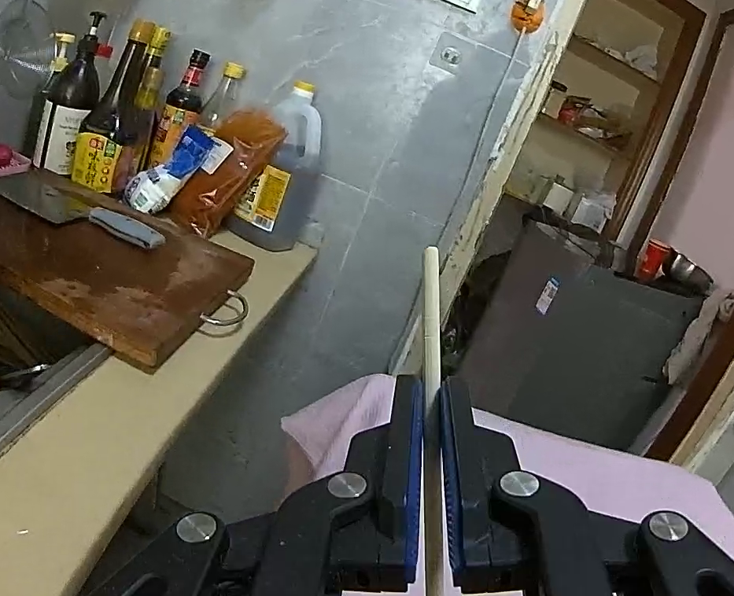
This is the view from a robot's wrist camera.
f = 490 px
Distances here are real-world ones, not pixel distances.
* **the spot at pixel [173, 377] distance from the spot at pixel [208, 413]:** 61.6 cm
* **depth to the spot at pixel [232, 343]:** 46.5 cm
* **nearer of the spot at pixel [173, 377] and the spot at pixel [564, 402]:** The spot at pixel [173, 377]
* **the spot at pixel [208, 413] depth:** 94.8 cm
